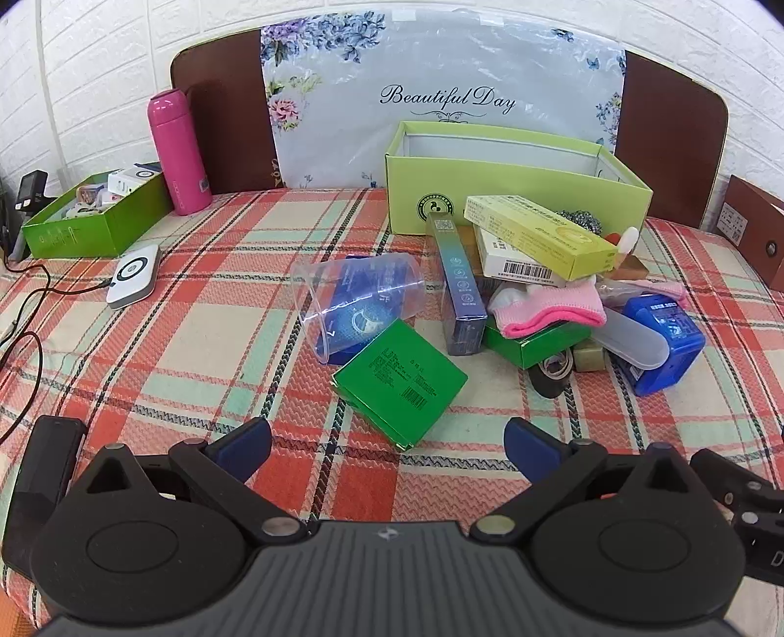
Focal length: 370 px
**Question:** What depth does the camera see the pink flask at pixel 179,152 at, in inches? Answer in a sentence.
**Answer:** The pink flask at pixel 179,152 sits 16.0 in from the camera.

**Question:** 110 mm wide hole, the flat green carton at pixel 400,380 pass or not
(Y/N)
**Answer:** Y.

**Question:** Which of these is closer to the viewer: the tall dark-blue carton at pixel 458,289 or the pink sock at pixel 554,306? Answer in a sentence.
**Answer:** Of the pink sock at pixel 554,306 and the tall dark-blue carton at pixel 458,289, the one nearer the lens is the pink sock.

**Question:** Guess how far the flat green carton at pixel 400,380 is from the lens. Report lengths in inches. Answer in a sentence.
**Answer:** Relative to the camera, the flat green carton at pixel 400,380 sits at a depth of 8.3 in.

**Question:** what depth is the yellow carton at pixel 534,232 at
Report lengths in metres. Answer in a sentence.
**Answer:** The yellow carton at pixel 534,232 lies at roughly 0.236 m from the camera.

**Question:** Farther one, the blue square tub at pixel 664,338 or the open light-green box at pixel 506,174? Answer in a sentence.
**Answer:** Out of the blue square tub at pixel 664,338 and the open light-green box at pixel 506,174, the one further from the camera is the open light-green box.

